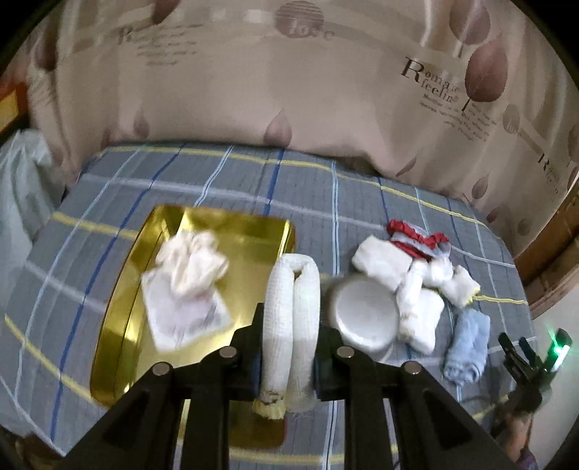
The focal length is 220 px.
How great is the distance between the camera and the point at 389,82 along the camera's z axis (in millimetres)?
274

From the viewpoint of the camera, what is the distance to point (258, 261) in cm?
26.9

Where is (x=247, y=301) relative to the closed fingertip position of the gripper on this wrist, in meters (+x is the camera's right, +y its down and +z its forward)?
(-0.041, 0.023, 0.107)

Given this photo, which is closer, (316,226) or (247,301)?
(247,301)

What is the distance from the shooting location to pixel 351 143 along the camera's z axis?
376 millimetres

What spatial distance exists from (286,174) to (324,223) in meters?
0.12

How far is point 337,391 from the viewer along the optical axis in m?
0.06

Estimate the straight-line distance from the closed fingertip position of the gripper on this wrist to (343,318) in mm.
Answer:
99

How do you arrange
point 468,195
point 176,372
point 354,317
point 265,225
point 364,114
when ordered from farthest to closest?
point 468,195
point 364,114
point 265,225
point 354,317
point 176,372

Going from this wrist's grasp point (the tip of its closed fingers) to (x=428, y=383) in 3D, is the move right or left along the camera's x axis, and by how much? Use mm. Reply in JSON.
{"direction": "right", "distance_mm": 47}

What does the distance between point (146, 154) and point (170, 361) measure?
0.40 meters

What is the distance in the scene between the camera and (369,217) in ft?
1.16

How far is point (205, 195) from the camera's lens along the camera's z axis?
1.051 ft

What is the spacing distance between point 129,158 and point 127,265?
0.31 metres

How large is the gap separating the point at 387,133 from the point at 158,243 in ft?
1.39

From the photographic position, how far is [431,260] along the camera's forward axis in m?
0.28

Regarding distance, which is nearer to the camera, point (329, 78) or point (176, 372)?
point (176, 372)

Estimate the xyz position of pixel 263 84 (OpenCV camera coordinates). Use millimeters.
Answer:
(-36, -276, 295)

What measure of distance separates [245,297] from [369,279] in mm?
140

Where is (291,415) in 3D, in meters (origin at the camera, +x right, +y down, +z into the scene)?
(0.006, 0.164, 0.174)

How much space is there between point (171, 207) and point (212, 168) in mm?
150

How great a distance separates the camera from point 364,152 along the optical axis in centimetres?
38.4

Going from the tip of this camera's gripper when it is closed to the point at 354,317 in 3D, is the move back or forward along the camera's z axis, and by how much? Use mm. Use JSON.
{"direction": "forward", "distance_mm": 76}

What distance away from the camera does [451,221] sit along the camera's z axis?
0.41m

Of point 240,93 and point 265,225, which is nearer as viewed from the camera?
point 265,225

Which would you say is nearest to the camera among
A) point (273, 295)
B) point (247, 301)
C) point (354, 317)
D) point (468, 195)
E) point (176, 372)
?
point (176, 372)

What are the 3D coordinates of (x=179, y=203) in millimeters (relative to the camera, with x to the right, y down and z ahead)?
(-160, -70, 303)
